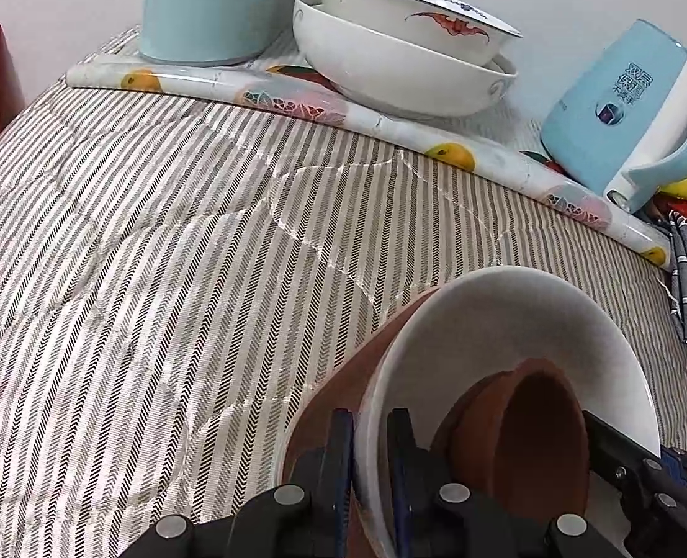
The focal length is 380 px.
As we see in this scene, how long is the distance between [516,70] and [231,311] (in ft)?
0.961

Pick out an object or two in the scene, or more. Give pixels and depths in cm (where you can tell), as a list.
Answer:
- small brown bowl (524, 432): 11.7 cm
- brown plate (350, 395)
- blue kettle (642, 110): 24.2 cm
- white bowl (505, 327): 13.3 cm
- fruit-print mat (313, 103): 24.9 cm

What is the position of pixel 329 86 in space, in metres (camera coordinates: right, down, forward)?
(-0.013, -0.155, 0.278)

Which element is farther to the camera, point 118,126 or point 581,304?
point 118,126

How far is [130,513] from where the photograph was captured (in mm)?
112

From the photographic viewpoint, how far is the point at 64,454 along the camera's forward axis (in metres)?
0.117

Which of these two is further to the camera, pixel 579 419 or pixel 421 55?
pixel 421 55

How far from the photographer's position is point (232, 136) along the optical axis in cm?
24.0

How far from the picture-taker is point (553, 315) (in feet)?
0.424

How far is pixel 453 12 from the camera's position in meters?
0.195

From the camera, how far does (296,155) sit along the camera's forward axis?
242mm

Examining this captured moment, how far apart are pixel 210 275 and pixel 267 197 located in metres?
0.062

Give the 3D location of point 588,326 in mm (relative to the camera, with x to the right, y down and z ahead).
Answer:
(94, 16, 125)

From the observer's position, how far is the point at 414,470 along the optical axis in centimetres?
7.9

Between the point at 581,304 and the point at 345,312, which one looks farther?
the point at 345,312

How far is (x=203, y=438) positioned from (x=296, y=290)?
0.083m

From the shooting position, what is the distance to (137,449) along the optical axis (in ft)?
0.423

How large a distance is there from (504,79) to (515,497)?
26.3 centimetres
